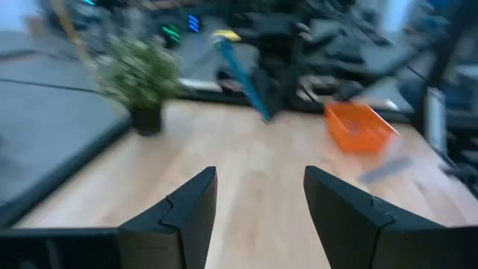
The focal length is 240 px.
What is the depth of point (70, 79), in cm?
330.9
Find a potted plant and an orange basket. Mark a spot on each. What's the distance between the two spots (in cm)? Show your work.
Potted plant: pixel (140, 82), depth ≈ 45.8 cm
Orange basket: pixel (362, 133), depth ≈ 50.8 cm
Difference across the image ≈ 45.9 cm
Depth difference = 50.8 - 45.8 = 5.0 cm
Total distance = √(difference across the image² + depth difference²) = √(45.9² + 5.0²) = 46.2 cm
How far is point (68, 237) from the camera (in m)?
0.04
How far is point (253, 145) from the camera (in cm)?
55.4
